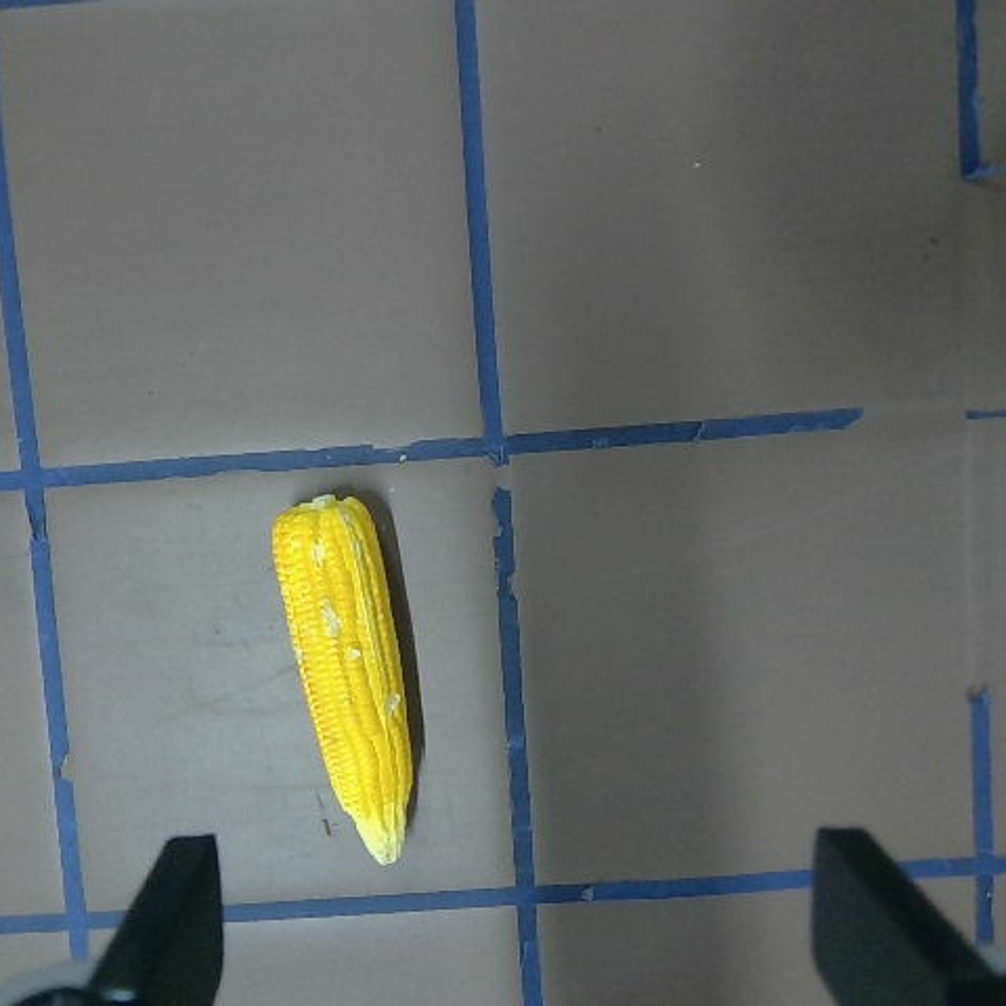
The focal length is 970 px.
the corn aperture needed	5 cm
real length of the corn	19 cm
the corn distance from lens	46 cm
